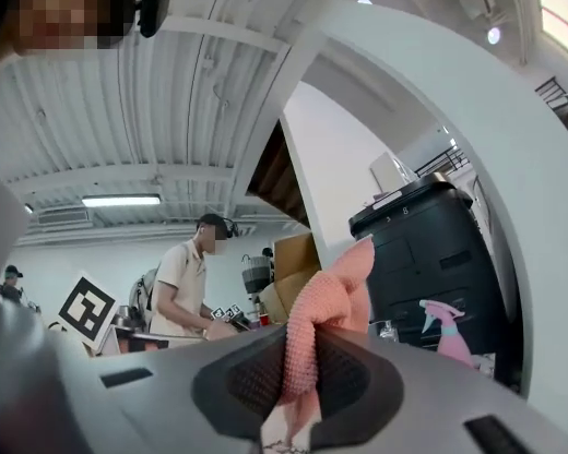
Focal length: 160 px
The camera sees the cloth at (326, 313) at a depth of 4 in.
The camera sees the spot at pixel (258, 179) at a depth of 101 in.
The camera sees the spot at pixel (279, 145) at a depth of 78 in.
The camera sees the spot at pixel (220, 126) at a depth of 68 in.
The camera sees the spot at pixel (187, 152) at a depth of 76 in.
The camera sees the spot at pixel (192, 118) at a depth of 61 in.
